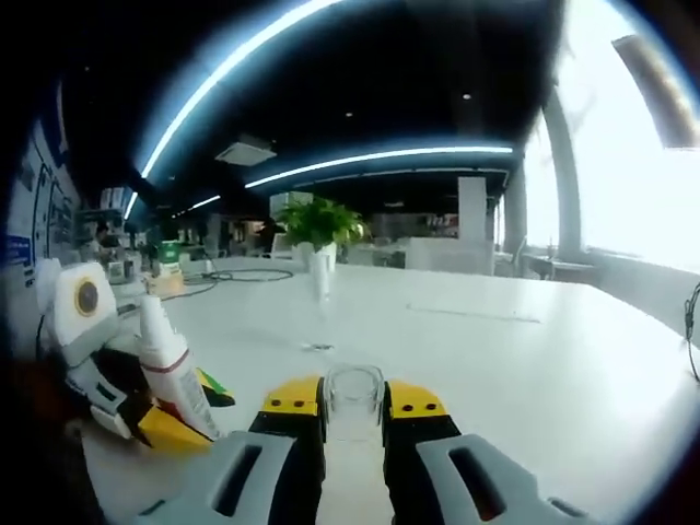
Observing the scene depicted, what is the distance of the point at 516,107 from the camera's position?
76.36 inches

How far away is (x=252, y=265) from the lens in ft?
3.804

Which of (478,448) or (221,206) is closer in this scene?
(478,448)

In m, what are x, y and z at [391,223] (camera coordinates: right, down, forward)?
(0.706, -1.026, 5.074)

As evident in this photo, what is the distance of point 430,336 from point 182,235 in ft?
19.199

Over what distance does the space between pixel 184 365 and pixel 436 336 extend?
1.081 ft

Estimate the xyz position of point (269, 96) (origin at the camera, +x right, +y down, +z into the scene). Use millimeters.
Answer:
(-1099, -2123, 2105)

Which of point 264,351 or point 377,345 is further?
point 377,345

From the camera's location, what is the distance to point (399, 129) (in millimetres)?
2955

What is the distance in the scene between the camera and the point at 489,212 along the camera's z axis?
455.5 cm

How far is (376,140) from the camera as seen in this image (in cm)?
329.6

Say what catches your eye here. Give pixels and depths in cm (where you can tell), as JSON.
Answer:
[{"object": "pump bottle", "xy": [174, 370], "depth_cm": 8.3}, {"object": "clear cover", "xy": [353, 397]}, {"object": "white desk", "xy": [525, 373], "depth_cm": 20.1}, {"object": "potted plant", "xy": [319, 232], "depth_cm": 85.2}]

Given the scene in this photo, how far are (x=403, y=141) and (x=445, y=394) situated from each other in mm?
3841

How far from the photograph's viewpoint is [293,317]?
41.6cm

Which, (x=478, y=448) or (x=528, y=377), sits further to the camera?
(x=528, y=377)

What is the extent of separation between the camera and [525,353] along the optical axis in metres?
0.246

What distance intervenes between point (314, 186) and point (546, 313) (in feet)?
17.428

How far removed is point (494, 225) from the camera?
177.18 inches
